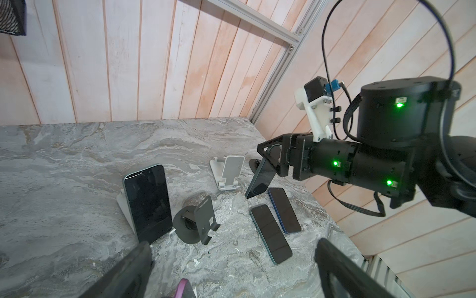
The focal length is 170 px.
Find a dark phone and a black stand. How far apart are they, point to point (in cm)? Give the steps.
Dark phone: pixel (144, 184), depth ≈ 30.0 cm
Black stand: pixel (200, 216), depth ≈ 35.0 cm
Difference in the image plane ≈ 11.6 cm
Depth difference = 35.0 − 30.0 = 5.0 cm
Distance = √(difference in the image plane² + depth difference²) = √(11.6² + 5.0²) = 12.6 cm
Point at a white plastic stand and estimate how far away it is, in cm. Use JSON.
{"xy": [225, 168], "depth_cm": 47.7}
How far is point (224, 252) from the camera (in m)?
0.393
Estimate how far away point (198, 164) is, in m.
0.532
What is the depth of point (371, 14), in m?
0.523
